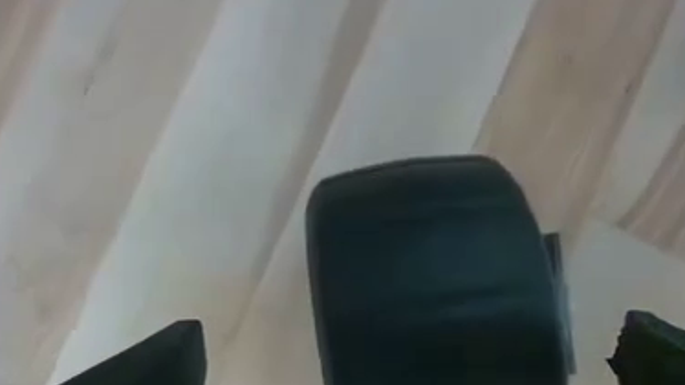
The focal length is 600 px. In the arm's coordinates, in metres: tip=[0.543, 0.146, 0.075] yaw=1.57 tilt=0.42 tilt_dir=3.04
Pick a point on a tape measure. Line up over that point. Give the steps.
Tape measure: at (438, 332)
Going straight down, the gripper lands at: (433, 348)
Error right in the image ~ 0.000 m
Error up in the image ~ 0.004 m
Image right, in the arm's axes = (cos(yaw), sin(yaw)) = (cos(1.57), sin(1.57)) = (0.001, 1.000)
Image up, in the arm's axes = (-sin(yaw), cos(yaw)) = (-1.000, 0.001)
Move = error right * image right + error up * image up = 0.000 * (0.001, 1.000) + 0.004 * (-1.000, 0.001) = (-0.004, 0.000) m
Goal = tip + move = (0.543, 0.146) + (-0.004, 0.000) = (0.539, 0.146) m
Distance to move = sqrt((-0.004)**2 + 0.000**2) = 0.004 m
Lined up before moving (within 0.02 m)? 0.004 < 0.02, so yes
